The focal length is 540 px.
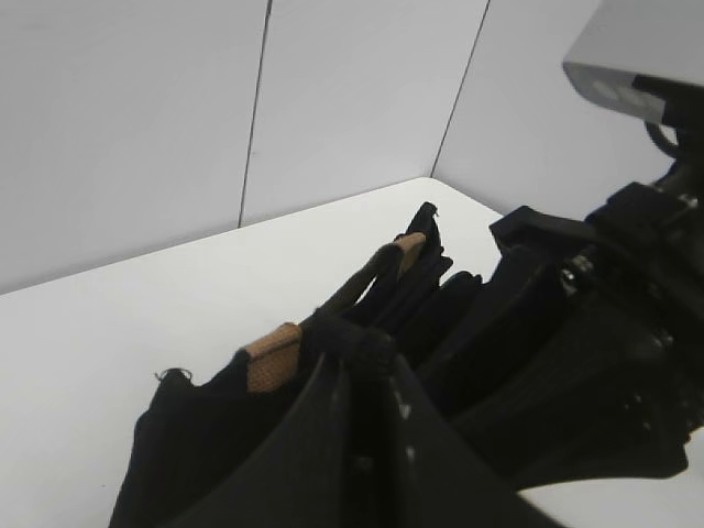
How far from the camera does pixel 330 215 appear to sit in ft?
2.409

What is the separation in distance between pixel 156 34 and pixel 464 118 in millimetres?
570

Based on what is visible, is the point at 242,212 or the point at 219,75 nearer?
the point at 219,75

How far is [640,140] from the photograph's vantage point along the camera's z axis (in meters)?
0.742

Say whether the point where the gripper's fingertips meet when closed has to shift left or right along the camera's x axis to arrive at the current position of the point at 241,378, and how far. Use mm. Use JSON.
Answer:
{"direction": "left", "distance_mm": 47}

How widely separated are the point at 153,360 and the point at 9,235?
160mm

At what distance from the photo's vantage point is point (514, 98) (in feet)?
2.759

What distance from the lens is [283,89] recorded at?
0.598 meters

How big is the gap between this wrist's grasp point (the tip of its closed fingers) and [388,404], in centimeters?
2.7

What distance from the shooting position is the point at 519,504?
66mm

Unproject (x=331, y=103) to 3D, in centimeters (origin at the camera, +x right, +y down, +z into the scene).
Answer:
(-2.6, -17.6, 67.1)

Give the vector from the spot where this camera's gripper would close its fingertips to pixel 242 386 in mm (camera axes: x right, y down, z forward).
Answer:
(-46, 25, 97)

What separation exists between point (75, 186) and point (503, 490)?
489 millimetres

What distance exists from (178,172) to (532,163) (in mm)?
553

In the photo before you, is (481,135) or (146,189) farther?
(481,135)

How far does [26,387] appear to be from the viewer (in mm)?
396

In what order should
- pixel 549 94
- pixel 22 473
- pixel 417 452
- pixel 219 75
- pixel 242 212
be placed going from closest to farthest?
pixel 417 452
pixel 22 473
pixel 219 75
pixel 242 212
pixel 549 94

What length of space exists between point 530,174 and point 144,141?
0.595 meters

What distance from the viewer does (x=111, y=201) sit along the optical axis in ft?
1.671

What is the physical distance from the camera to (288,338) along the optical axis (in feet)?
0.777

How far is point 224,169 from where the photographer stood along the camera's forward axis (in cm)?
59.3

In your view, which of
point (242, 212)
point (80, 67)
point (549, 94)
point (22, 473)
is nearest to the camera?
point (22, 473)

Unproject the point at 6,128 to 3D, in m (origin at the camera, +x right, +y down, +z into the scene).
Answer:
(-0.260, -0.088, 0.409)

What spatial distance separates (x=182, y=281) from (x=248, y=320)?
0.283ft

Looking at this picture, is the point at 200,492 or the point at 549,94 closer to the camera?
the point at 200,492

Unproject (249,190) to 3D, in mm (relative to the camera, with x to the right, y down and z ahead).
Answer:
(-123, -65, 643)

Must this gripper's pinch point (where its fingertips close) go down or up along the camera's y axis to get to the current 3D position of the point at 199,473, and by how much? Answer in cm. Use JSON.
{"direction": "down", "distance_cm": 5.2}
